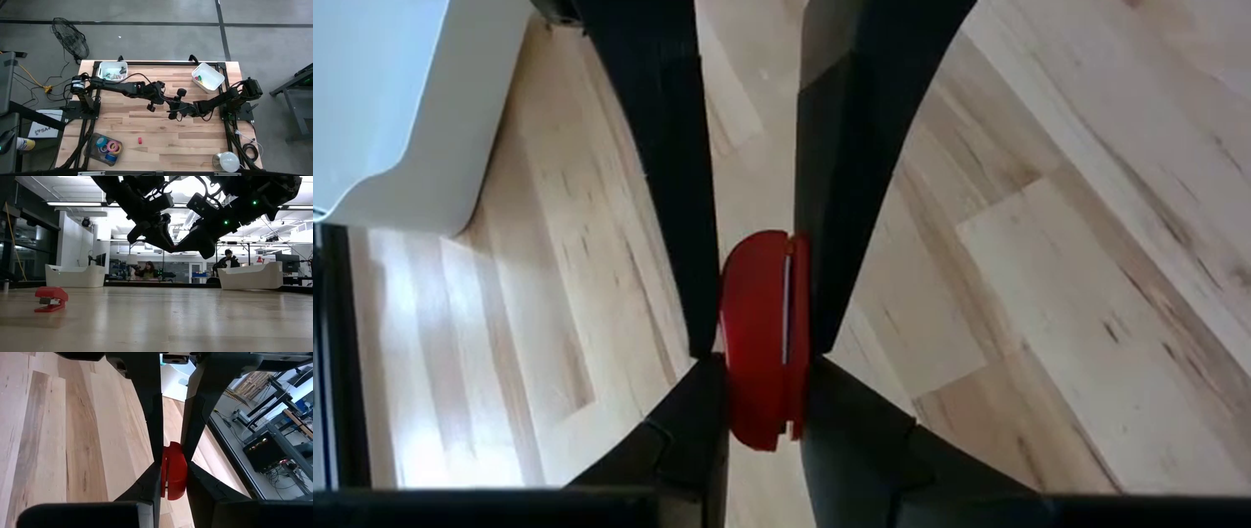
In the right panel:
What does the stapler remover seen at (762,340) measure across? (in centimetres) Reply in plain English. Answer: The stapler remover seen at (762,340): about 1.5 cm.
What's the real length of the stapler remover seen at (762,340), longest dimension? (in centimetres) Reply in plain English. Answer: It comes to about 4.0 cm.
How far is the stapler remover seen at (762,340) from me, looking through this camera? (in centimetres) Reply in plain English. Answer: The stapler remover seen at (762,340) sits about 9.5 cm away.
